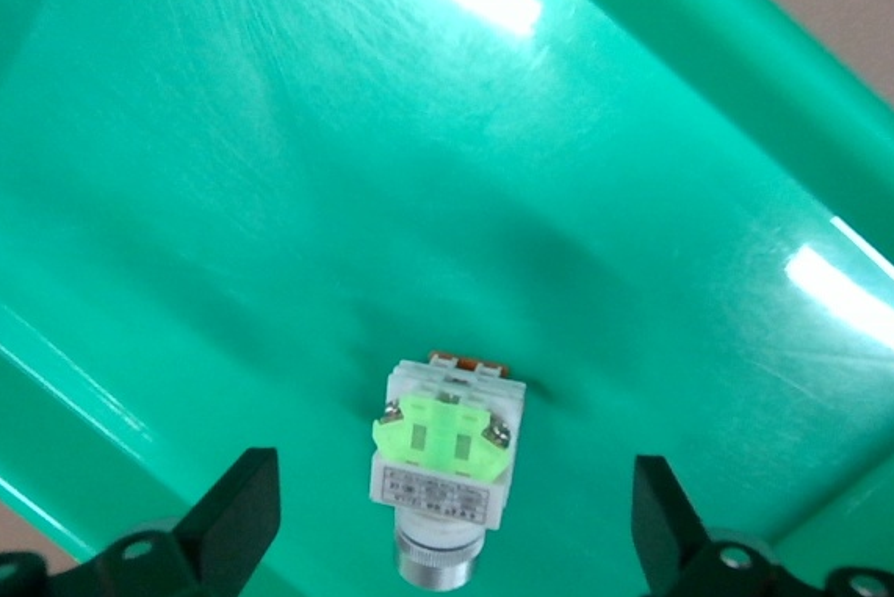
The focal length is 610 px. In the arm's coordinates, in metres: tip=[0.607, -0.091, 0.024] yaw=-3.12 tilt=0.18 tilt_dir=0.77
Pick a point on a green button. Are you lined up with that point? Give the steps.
Green button: pixel (440, 461)
Spot straight below the gripper: (457, 490)
Error right in the image ≈ -0.004 m
Error up in the image ≈ 0.009 m
Image right, in the arm's axes = (cos(yaw), sin(yaw)) = (cos(-3.12), sin(-3.12)) = (-1.000, -0.022)
Image up, in the arm's axes = (-sin(yaw), cos(yaw)) = (0.022, -1.000)
Move = error right * image right + error up * image up = -0.004 * (-1.000, -0.022) + 0.009 * (0.022, -1.000) = (0.004, -0.009) m
Target = tip + move = (0.607, -0.091) + (0.004, -0.009) = (0.611, -0.100) m
Distance to move = sqrt(0.004^2 + (-0.009)^2) = 0.010 m
Lined up (within 0.02 m)? 0.010 < 0.02, so yes
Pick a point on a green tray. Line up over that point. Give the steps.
Green tray: pixel (724, 130)
Spot straight below the gripper: (457, 490)
Error right in the image ≈ 0.069 m
Error up in the image ≈ 0.094 m
Image right, in the arm's axes = (cos(yaw), sin(yaw)) = (cos(-3.12), sin(-3.12)) = (-1.000, -0.022)
Image up, in the arm's axes = (-sin(yaw), cos(yaw)) = (0.022, -1.000)
Move = error right * image right + error up * image up = 0.069 * (-1.000, -0.022) + 0.094 * (0.022, -1.000) = (-0.067, -0.096) m
Target = tip + move = (0.607, -0.091) + (-0.067, -0.096) = (0.540, -0.187) m
Distance to move = sqrt((-0.067)^2 + (-0.096)^2) = 0.117 m
Already lined up (within 0.02 m)? 0.117 >= 0.02, so no
